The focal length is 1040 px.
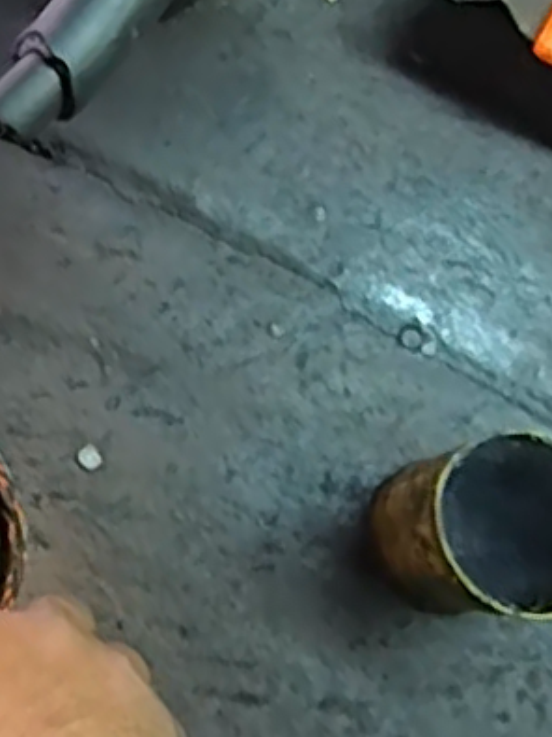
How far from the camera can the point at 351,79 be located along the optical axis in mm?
592

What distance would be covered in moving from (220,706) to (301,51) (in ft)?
1.162

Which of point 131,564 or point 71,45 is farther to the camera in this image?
point 131,564

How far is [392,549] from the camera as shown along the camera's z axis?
1.593 ft

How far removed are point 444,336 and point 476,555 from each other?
0.147 metres

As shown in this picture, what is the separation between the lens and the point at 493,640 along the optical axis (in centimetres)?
53.4

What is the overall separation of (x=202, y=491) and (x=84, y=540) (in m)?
0.064

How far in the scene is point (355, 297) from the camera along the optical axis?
0.563 meters

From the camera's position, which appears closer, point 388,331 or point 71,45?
point 71,45

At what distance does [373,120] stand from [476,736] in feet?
1.067

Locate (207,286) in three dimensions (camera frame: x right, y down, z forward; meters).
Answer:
(-0.037, -0.044, 0.557)

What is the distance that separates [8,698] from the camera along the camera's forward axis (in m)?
0.282

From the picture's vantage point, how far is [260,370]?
54.8 centimetres

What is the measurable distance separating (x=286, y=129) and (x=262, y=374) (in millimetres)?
139

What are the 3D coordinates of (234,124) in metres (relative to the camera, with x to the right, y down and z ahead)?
(-0.023, -0.136, 0.575)

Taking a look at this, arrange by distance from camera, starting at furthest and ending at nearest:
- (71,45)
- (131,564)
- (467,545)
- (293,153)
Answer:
(293,153) → (131,564) → (467,545) → (71,45)

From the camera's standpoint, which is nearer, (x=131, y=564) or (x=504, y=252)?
(x=131, y=564)

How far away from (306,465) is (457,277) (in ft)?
0.433

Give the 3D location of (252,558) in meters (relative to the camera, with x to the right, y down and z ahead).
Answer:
(-0.012, 0.095, 0.528)

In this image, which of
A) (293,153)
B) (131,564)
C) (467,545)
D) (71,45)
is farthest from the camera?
(293,153)

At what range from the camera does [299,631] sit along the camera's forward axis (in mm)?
524

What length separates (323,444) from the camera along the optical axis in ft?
1.786

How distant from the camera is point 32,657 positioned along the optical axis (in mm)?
298
